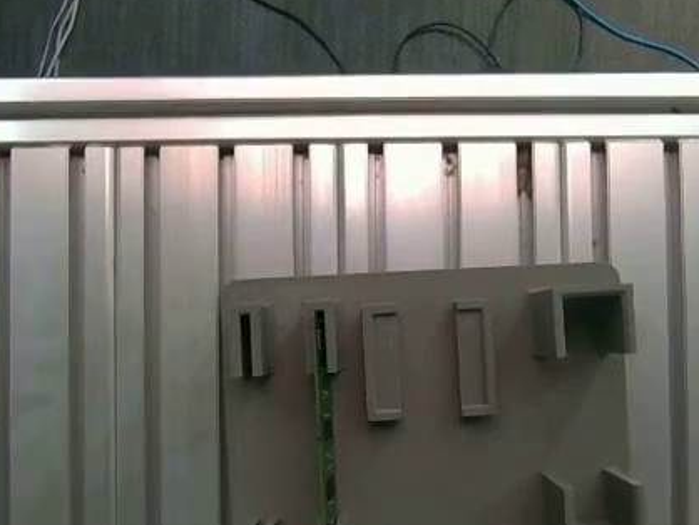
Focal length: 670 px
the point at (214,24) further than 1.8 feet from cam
yes
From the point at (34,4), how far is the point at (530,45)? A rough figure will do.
roughly 3 feet
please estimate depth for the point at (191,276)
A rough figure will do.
roughly 1 foot
